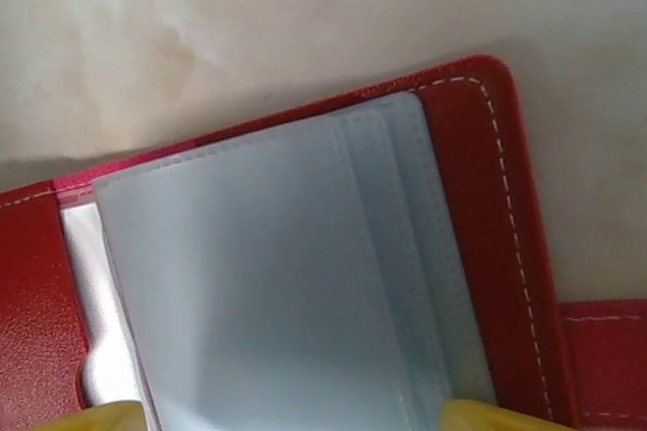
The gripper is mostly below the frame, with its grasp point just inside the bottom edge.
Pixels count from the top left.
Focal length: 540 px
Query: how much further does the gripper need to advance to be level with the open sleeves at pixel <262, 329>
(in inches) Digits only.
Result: 0.5
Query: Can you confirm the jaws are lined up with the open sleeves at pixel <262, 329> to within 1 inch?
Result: yep
